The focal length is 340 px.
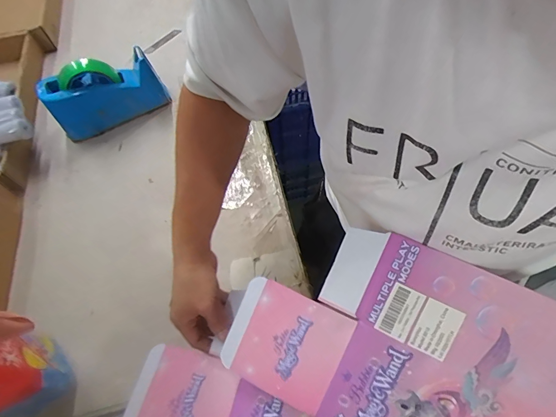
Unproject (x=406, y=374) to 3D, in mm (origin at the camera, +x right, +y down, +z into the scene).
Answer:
(120, 156, 321)

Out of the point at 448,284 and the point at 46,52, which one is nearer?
the point at 448,284

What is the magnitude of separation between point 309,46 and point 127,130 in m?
0.568

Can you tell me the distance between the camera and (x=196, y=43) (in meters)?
0.298

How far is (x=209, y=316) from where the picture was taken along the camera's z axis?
396 millimetres

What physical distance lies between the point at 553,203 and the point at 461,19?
148 millimetres

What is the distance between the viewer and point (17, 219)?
56.1cm

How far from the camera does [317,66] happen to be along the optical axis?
0.221 m

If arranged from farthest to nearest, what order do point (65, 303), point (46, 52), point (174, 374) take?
point (46, 52) > point (65, 303) > point (174, 374)

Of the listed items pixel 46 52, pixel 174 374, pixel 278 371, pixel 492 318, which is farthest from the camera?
pixel 46 52

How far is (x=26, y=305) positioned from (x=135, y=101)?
0.391 meters

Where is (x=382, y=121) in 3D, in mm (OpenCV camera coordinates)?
(70, -59, 231)

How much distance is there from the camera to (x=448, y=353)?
31.4 cm

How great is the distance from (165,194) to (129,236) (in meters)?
0.092

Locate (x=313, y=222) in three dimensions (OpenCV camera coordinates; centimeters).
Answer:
(6.5, 2.5, 63.0)

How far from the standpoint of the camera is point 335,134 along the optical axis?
0.263 m

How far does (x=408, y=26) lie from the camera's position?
0.590ft

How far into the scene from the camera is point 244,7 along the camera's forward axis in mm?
215

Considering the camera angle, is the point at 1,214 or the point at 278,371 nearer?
the point at 278,371

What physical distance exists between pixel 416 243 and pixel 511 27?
0.200 meters

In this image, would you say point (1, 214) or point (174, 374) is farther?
point (1, 214)

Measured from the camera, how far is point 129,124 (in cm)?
68.1

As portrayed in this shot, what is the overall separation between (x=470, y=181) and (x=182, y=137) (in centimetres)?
27.5
